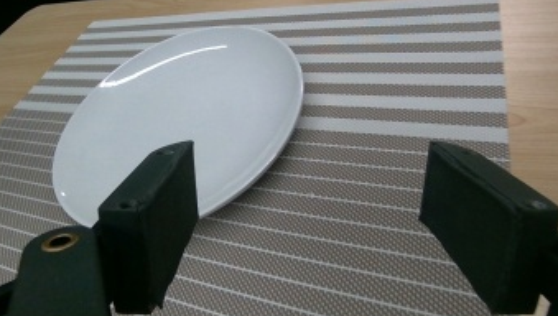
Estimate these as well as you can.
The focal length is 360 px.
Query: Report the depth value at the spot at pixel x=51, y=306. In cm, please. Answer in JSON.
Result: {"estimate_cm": 5.3}
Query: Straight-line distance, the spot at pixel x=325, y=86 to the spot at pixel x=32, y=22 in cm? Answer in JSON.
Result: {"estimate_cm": 47.9}
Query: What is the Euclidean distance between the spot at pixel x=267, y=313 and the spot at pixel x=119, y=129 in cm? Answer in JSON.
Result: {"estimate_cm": 19.9}
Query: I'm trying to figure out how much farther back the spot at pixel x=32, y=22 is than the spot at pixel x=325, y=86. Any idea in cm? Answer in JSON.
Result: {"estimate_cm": 23.8}
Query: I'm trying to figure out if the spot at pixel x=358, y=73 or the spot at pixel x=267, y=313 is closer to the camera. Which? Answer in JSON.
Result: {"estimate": "spot at pixel x=267, y=313"}
